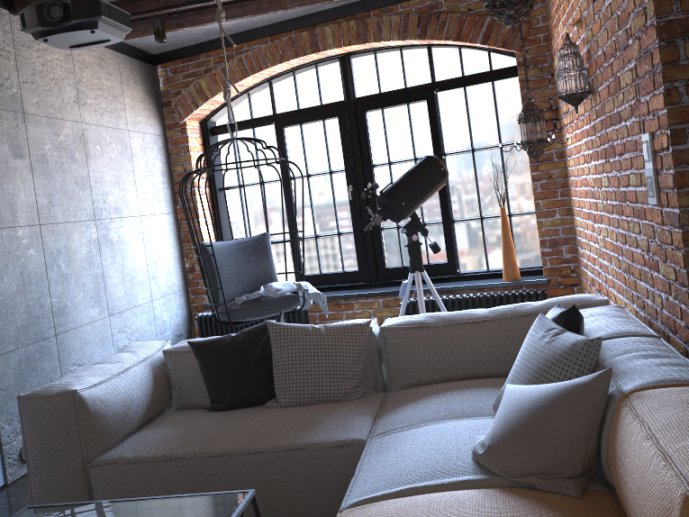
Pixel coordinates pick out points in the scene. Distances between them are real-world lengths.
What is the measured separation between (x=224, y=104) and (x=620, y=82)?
4.29 m

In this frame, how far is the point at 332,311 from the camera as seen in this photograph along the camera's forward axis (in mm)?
6427

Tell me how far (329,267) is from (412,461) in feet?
139

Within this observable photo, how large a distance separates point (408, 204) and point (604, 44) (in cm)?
186

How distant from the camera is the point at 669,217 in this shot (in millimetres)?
2720

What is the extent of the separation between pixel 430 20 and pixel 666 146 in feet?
11.3

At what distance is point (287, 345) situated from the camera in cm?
347

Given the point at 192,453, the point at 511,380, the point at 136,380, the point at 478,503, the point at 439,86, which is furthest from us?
the point at 439,86

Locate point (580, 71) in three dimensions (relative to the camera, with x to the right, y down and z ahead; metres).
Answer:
(1.17, -0.93, 3.95)

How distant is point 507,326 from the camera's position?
3.53 metres

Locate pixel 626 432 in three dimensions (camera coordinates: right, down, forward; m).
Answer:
(0.68, 0.42, 1.96)

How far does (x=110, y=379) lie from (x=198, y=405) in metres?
0.52

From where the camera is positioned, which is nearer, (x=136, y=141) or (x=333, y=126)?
(x=136, y=141)

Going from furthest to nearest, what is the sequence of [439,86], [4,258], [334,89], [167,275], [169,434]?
1. [334,89]
2. [167,275]
3. [439,86]
4. [4,258]
5. [169,434]

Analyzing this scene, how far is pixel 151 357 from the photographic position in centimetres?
383

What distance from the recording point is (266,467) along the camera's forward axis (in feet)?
9.83

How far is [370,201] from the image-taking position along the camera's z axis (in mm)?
6445

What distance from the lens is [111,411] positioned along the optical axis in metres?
3.26

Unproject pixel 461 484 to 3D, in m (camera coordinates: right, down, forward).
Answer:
(0.33, 0.63, 2.26)

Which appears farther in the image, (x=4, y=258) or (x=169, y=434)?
(x=4, y=258)

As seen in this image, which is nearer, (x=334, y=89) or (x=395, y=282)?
(x=395, y=282)

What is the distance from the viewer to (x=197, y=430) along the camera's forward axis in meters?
3.27

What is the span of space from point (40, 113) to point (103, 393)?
2.37 meters
